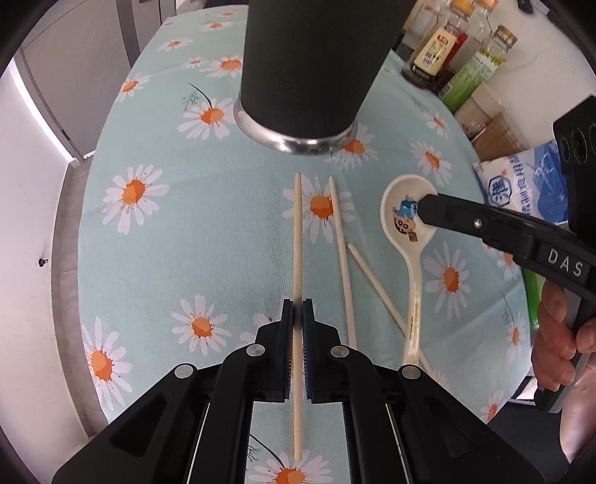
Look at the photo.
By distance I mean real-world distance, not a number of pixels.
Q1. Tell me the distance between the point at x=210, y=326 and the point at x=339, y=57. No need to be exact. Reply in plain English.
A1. About 18 cm.

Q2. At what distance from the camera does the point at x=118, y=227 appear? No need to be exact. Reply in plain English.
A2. About 13 cm from the camera.

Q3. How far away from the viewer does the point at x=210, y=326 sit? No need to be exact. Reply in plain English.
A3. I'd say 13 cm.

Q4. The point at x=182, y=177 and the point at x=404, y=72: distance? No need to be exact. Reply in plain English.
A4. Roughly 37 cm in a straight line.

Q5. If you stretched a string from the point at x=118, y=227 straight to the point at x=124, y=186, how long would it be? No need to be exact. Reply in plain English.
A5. They're about 4 cm apart.

